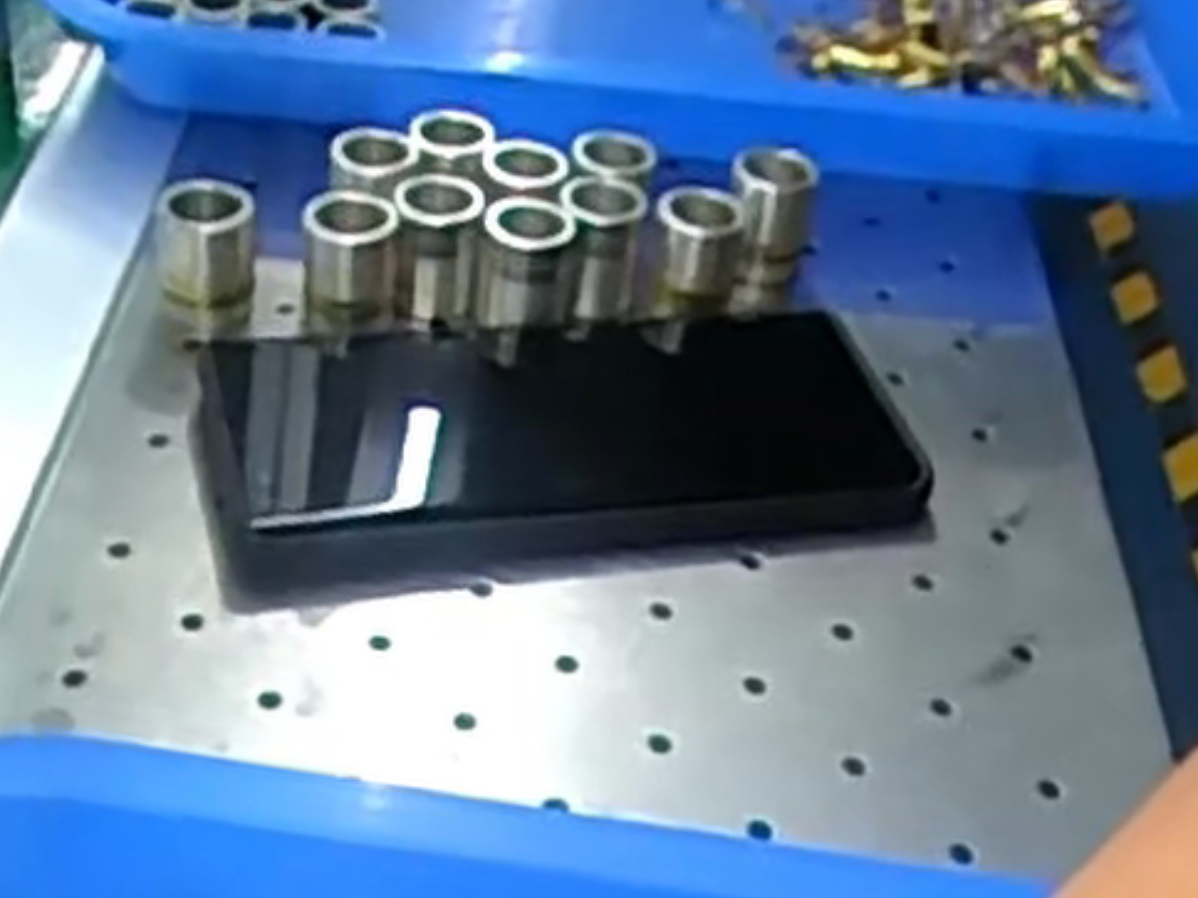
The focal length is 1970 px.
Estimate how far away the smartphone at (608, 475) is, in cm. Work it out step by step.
Edge pixels: (197, 480), (901, 416)
True size across the view ≈ 16.8 cm
Size in the image = √((901 - 197)² + (480 - 416)²) = 707 px
Depth = focal length × true size / size in the image = 1970 × 16.8 / 707 = 46.8 cm
